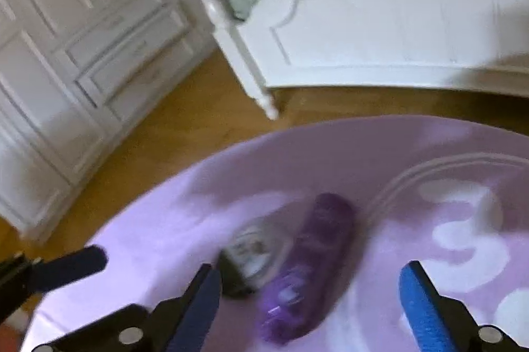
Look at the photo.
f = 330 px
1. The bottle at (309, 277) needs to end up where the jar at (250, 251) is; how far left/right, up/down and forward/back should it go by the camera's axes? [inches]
left by 1.3 in, up by 0.3 in, forward by 1.1 in
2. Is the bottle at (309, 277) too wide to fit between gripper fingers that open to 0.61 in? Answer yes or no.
yes
